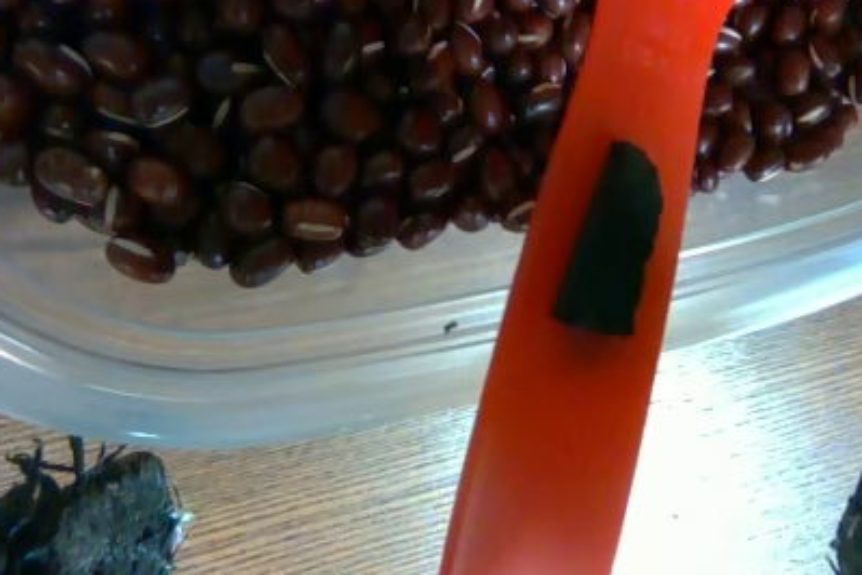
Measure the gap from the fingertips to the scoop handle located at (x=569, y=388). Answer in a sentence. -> The scoop handle located at (x=569, y=388) is located 3.4 cm from the end effector's fingertips.
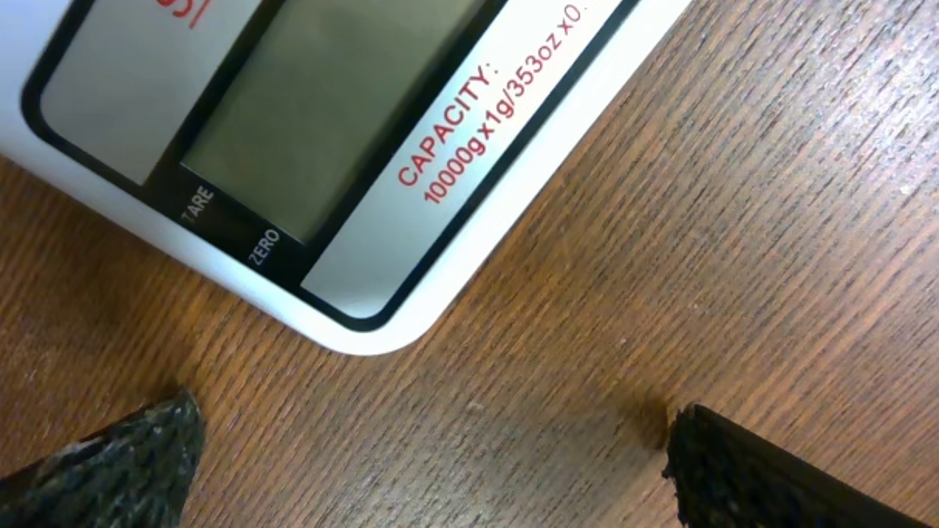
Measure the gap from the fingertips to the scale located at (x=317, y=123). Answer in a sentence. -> The scale located at (x=317, y=123) is located 6.0 cm from the end effector's fingertips.
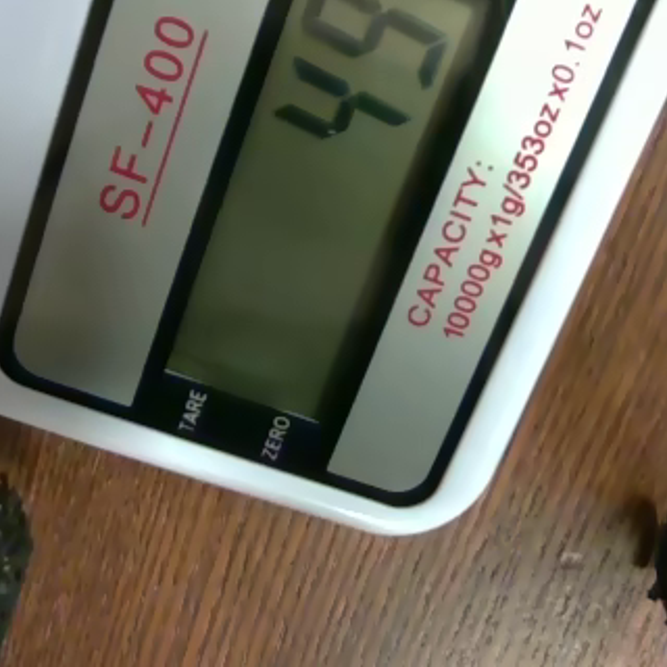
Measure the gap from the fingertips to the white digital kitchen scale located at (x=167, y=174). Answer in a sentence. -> The white digital kitchen scale located at (x=167, y=174) is located 5.5 cm from the end effector's fingertips.
